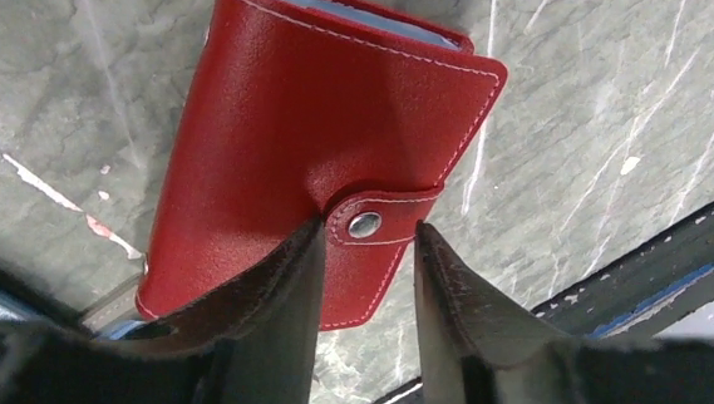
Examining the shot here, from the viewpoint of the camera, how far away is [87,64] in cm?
12.8

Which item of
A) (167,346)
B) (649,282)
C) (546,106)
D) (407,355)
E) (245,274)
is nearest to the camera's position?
(167,346)

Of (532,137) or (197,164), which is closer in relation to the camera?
(197,164)

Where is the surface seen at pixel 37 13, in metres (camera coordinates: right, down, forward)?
(-0.068, -0.040, 0.117)

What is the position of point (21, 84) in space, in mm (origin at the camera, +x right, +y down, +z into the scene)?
(-76, -27, 126)

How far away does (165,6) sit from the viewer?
0.12m

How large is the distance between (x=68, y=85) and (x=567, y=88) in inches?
6.01

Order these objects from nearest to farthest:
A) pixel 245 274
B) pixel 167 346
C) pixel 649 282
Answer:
pixel 167 346 < pixel 245 274 < pixel 649 282

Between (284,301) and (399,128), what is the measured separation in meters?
0.06

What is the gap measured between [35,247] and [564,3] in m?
0.17

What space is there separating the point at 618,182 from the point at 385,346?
0.13 metres

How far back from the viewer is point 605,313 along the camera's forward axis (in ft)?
1.05

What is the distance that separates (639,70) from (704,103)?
5.1cm

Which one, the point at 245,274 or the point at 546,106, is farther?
the point at 546,106

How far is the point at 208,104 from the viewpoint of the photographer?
0.407ft

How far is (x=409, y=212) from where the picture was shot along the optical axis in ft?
0.51

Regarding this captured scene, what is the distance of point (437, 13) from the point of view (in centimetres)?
14.7

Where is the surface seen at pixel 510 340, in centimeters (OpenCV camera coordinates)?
(2.0, 1.8, 7.0)

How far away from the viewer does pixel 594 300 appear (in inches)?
12.01

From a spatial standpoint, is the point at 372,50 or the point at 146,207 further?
the point at 146,207

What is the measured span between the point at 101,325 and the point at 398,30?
0.13 m

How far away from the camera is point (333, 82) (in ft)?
0.40

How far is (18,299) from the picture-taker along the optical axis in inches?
6.44
